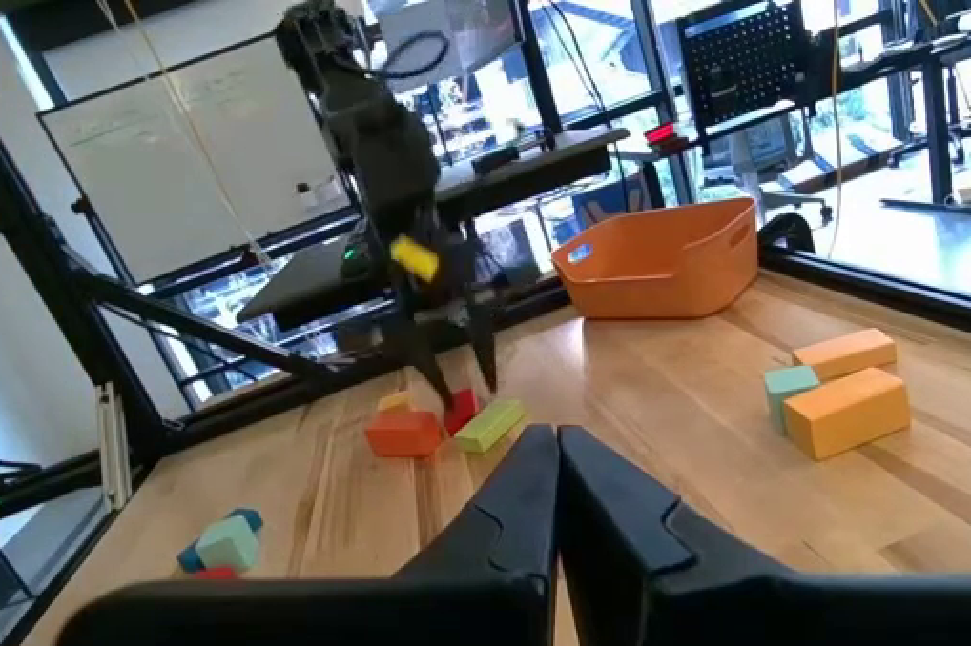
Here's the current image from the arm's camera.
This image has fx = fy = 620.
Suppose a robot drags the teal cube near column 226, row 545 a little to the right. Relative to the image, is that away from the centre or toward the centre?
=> Toward the centre.
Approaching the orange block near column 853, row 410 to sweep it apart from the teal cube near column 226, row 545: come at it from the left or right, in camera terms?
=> Left.
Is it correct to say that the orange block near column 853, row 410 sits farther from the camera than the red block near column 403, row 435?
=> No.
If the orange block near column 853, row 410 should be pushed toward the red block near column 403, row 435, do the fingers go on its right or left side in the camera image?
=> Right.
